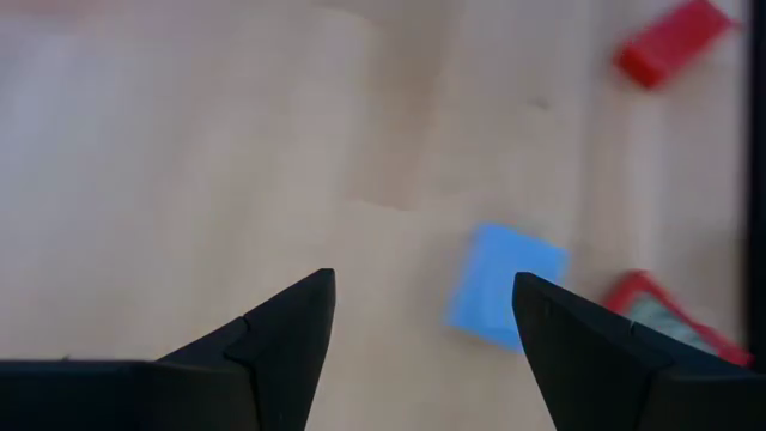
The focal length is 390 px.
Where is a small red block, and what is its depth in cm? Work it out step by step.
Position in the image: (661, 49)
Edge pixels: (657, 22), (689, 60)
Size in pixels = sqrt((689 - 657)^2 + (60 - 22)^2) = 50 px
Real size ≈ 3.1 cm
Distance = focal length * real size / size in pixels = 390 * 3.1 / 50 = 24.2 cm
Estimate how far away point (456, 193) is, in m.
0.235
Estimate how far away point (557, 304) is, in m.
0.083
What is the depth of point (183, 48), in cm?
26.9
